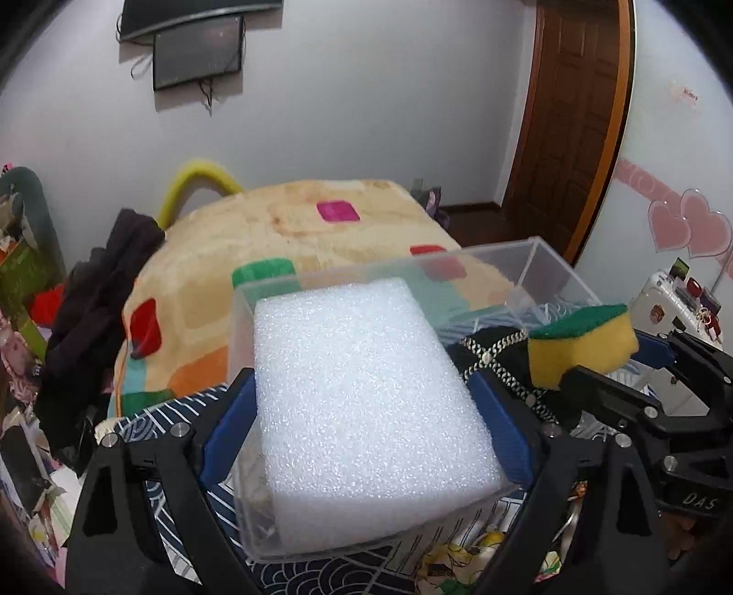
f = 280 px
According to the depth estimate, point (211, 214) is 54.2 cm from the camera.
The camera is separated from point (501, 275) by 23.3 cm.
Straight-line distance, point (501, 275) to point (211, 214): 58.4 cm.
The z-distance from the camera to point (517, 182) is 180.0 cm.
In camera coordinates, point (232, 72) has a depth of 78.0 cm.
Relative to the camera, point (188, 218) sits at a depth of 58.7 cm.
